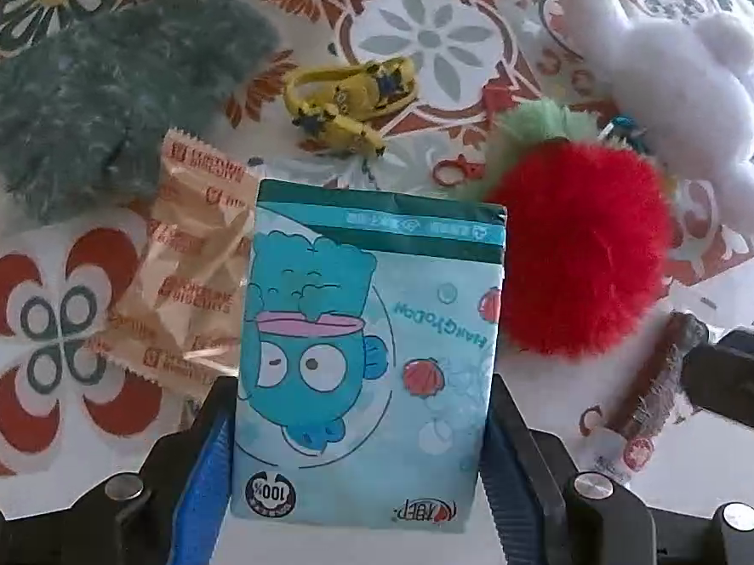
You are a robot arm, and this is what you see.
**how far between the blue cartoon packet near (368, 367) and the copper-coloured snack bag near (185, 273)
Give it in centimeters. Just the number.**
8.7

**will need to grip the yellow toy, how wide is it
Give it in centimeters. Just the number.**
3.7

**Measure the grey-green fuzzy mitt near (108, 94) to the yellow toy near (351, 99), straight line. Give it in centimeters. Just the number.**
9.6

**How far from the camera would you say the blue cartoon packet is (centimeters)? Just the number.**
10.0

